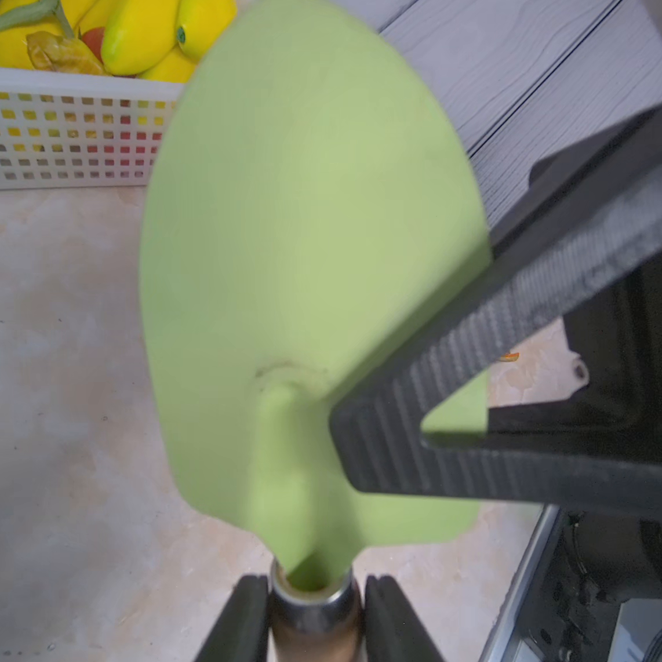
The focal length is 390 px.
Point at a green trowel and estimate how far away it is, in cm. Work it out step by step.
Location: (313, 229)
Edges: (140, 285), (446, 299)
Size in the image = √((446 - 140)² + (299 - 285)²) = 306 px
Physical size ≈ 5.0 cm
Depth = focal length × physical size / size in the image = 390 × 5.0 / 306 = 6.4 cm
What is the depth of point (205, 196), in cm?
6.0
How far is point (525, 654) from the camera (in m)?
0.278
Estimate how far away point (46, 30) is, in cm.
25.7
